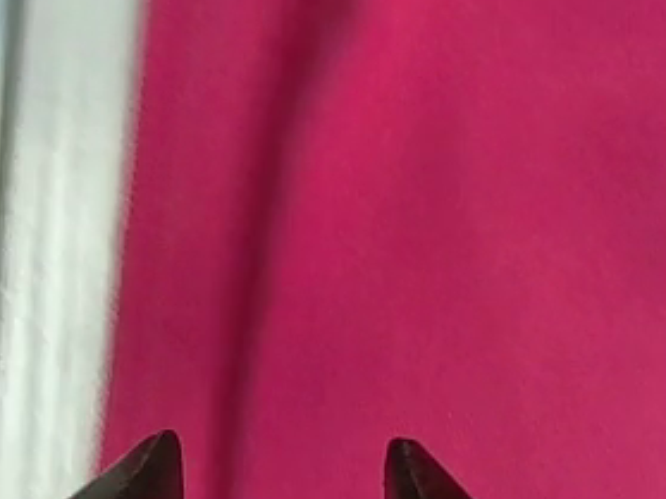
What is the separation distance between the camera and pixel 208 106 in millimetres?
197

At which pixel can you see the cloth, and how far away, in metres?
(631, 201), 0.201 metres

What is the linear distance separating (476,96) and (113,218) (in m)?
0.08

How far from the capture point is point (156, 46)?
197 mm

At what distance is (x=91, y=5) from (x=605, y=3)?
105 millimetres

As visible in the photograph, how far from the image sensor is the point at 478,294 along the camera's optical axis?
0.20m

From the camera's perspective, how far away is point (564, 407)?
0.666 feet

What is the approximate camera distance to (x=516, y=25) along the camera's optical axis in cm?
19.5

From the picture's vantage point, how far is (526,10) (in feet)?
0.64

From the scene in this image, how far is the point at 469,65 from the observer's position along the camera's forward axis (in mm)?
196

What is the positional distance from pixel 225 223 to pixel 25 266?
0.04 metres

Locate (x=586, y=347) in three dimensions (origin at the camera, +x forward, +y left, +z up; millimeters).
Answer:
(202, -55, -21)

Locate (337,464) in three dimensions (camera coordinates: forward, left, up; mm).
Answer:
(201, -1, -47)

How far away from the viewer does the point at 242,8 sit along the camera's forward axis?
0.20m

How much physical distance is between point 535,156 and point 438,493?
102 mm
